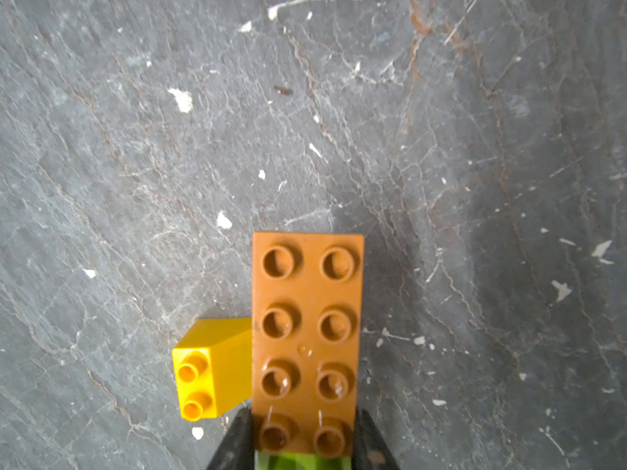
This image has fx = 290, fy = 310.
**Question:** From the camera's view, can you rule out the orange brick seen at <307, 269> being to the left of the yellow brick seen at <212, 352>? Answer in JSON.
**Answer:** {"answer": "yes"}

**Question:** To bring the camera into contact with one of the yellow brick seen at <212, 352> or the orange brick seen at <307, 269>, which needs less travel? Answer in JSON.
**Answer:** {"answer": "the orange brick"}

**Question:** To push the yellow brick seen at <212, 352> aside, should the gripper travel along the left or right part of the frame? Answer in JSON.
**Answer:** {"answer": "left"}

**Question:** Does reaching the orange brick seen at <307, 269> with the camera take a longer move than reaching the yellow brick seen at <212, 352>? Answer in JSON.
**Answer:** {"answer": "no"}

